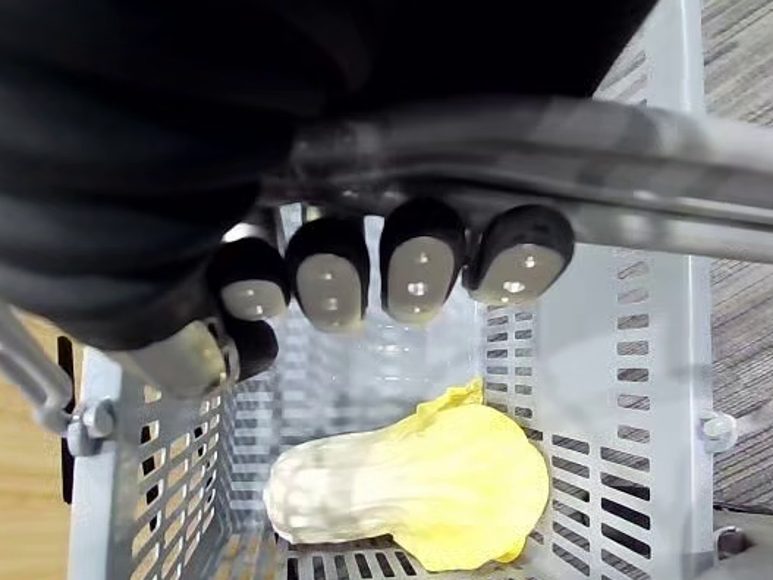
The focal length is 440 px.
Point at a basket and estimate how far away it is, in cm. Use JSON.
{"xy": [578, 357], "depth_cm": 25.2}
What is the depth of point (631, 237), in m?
0.089
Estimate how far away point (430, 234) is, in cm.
7.9
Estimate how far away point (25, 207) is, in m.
0.051
